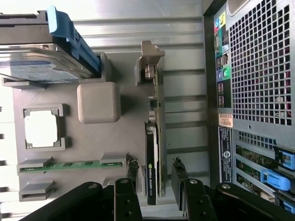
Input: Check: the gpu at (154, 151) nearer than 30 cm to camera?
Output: yes
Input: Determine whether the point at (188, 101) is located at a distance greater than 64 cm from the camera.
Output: no
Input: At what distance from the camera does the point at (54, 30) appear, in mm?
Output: Roughly 105 mm from the viewpoint.
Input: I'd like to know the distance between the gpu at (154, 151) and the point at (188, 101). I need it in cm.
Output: About 11.6 cm.
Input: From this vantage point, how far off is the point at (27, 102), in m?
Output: I'd estimate 0.258 m.
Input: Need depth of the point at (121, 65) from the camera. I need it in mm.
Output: 267 mm or so.
